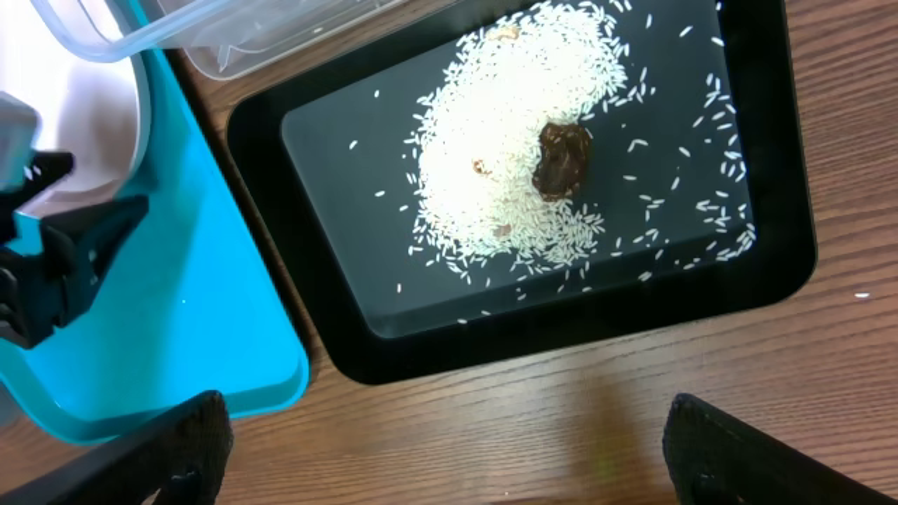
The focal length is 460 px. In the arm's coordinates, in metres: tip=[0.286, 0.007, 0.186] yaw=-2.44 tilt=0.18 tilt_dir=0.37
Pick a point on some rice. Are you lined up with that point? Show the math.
Rice: at (491, 156)
Going straight down, the gripper lands at: (500, 194)
Gap right in the picture: about -0.006 m
Gap up in the picture: about 0.022 m
Picture right, in the arm's axes = (cos(yaw), sin(yaw)) = (cos(-2.44), sin(-2.44)) = (-0.764, -0.645)
Picture up, in the arm's axes = (-sin(yaw), cos(yaw)) = (0.645, -0.764)
Move = gap right * picture right + gap up * picture up = -0.006 * (-0.764, -0.645) + 0.022 * (0.645, -0.764) = (0.019, -0.013) m
Target = tip + move = (0.286, 0.007) + (0.019, -0.013) = (0.305, -0.006) m
Length of the move = sqrt(0.019^2 + (-0.013)^2) = 0.023 m
Lined up (within 0.02 m)? 0.023 >= 0.02, so no
